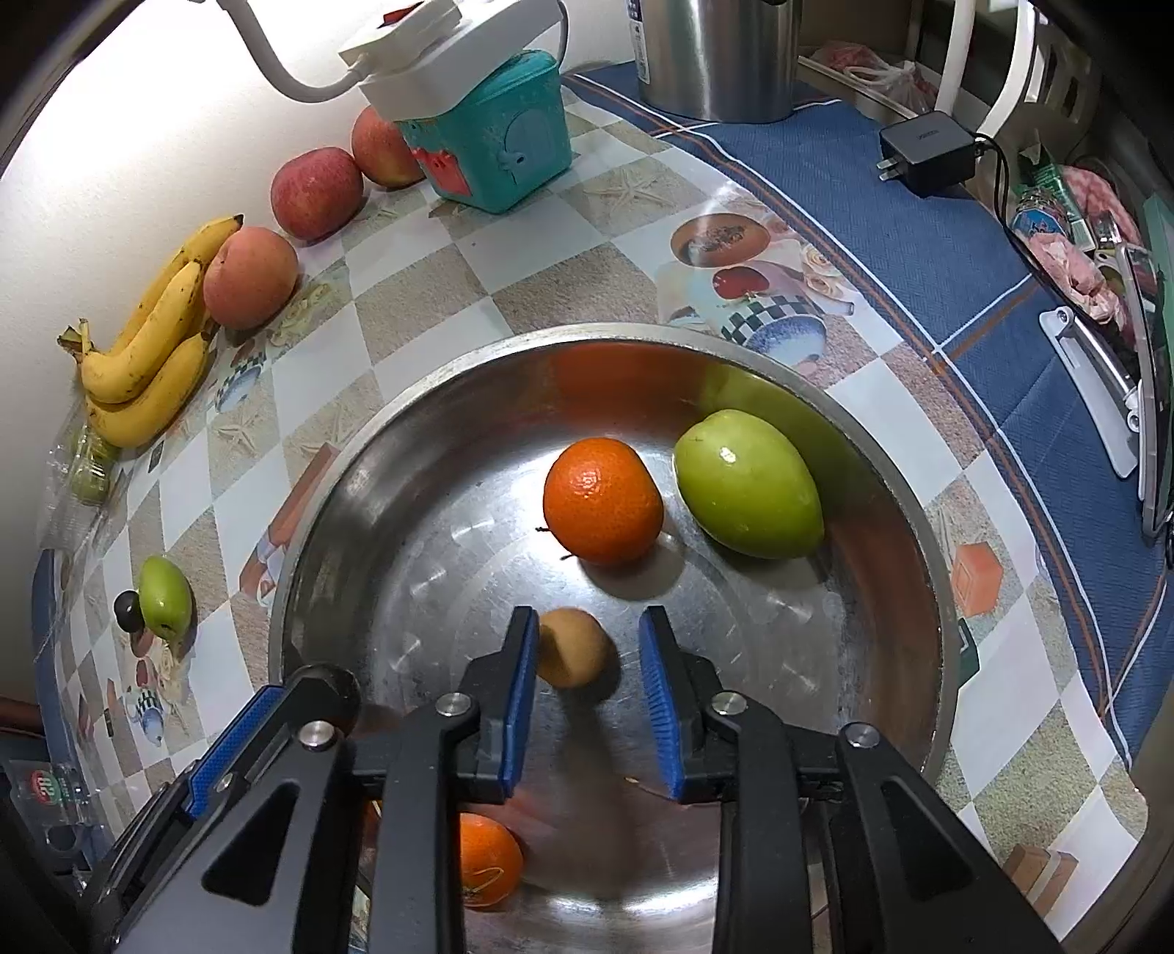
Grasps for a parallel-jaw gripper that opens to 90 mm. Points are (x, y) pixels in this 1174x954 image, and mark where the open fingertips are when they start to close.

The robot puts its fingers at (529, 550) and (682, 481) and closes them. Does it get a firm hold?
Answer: No

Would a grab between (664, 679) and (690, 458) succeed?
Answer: No

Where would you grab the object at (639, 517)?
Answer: [[577, 616], [634, 420]]

